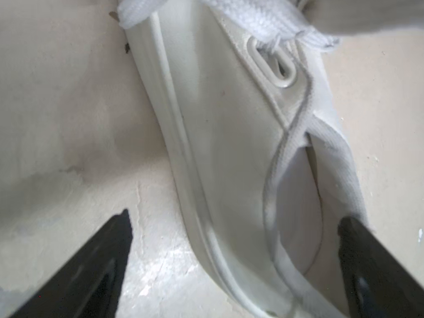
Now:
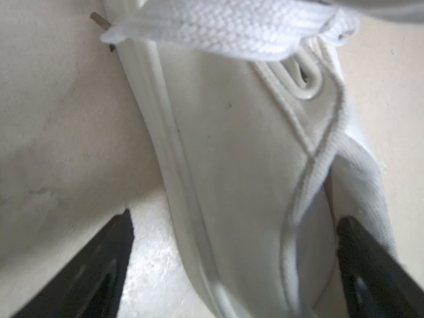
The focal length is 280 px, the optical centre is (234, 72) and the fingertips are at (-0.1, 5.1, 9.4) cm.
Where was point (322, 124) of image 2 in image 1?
[295, 106]
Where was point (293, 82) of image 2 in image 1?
[273, 74]
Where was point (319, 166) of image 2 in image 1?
[291, 138]
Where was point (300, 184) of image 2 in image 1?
[277, 152]
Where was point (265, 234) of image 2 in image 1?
[251, 196]
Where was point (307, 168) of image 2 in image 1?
[283, 140]
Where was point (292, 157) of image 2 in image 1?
[271, 131]
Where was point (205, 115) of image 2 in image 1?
[204, 103]
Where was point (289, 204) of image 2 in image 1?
[268, 169]
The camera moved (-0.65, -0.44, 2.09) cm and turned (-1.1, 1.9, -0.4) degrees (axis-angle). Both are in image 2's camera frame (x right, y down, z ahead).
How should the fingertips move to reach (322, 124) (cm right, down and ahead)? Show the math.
Match in image 1: (295, 106)
Lens distortion: small
Without the rotation = (295, 106) rotated by (1.1, -1.9, 0.4) degrees = (285, 101)
Shift in x = 285 - 322 = -37 px
Pixels from centre = 285 - 234 = 51 px
Depth = (focal length · move right - pixels from centre · move ahead) / shift = (280 · (-0.65) - 51 · 2.09) / (-37) = (-182 - 106.59) / (-37) = -288.59 / (-37) = 7.8 cm
Right of the camera = (x - centre x) · depth / focal length = (322 - 234) · 7.8 / 280 = 2.5 cm
Down from the camera = (y - centre y) · depth / focal length = (124 - 72) · 7.8 / 280 = 1.4 cm
Offset = (right, down, depth) - fingertips = (2.5, 1.4, 7.8) - (-0.1, 5.1, 9.4) = (2.6, -3.7, -1.6) cm
Would the fingertips close on that exact spot? no
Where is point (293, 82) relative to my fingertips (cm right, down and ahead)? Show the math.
Match in image 1: (273, 74)
Lens distortion: small
Without the rotation = (273, 74) rotated by (1.1, -1.9, 0.4) degrees = (264, 69)
Shift in x = 264 - 293 = -29 px
Pixels from centre = 264 - 234 = 30 px
Depth = (focal length · move right - pixels from centre · move ahead) / shift = (280 · (-0.65) - 30 · 2.09) / (-29) = (-182 - 62.7) / (-29) = -244.7 / (-29) = 8.4 cm
Right of the camera = (x - centre x) · depth / focal length = (293 - 234) · 8.4 / 280 = 1.8 cm
Down from the camera = (y - centre y) · depth / focal length = (82 - 72) · 8.4 / 280 = 0.3 cm
Offset = (right, down, depth) - fingertips = (1.8, 0.3, 8.4) - (-0.1, 5.1, 9.4) = (1.9, -4.8, -1.0) cm
Would the fingertips close on that exact spot? no
